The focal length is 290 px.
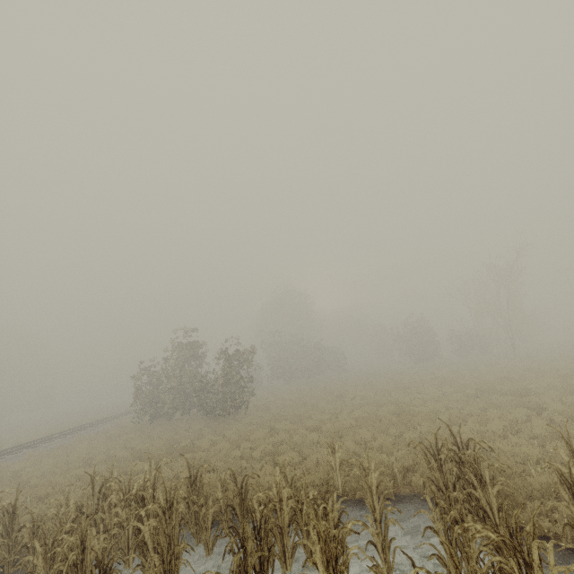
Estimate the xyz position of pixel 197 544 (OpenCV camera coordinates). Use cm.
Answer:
(-204, 589, 655)

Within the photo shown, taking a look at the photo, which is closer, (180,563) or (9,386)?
(180,563)

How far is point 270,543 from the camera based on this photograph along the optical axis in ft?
17.5

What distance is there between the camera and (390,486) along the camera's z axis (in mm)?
7141

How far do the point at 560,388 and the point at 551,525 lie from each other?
35.3ft

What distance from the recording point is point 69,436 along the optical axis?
2197cm

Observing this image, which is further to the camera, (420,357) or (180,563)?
(420,357)

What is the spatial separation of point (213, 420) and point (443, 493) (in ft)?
57.4

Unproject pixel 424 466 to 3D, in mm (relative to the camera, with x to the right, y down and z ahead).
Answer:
(3646, 4763, 7602)

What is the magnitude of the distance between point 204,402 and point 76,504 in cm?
1356

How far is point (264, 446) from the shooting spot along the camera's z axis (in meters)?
11.1

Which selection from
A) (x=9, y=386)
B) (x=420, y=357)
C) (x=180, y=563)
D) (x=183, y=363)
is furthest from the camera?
(x=9, y=386)

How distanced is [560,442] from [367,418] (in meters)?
7.05

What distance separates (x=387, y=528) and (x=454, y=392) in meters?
13.6

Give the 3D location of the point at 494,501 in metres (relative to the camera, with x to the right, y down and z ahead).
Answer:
(3.50, 3.62, 4.84)

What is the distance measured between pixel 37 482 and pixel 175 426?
8655 mm

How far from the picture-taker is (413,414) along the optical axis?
41.0 ft

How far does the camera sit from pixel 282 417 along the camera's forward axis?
17.6 m

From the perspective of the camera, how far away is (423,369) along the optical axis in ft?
100

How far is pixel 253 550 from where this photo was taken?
4629 millimetres

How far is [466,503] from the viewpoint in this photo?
5.32m

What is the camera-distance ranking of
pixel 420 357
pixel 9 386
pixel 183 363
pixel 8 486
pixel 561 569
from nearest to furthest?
pixel 561 569 → pixel 8 486 → pixel 183 363 → pixel 420 357 → pixel 9 386

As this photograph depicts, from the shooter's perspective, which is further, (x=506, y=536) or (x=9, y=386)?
(x=9, y=386)
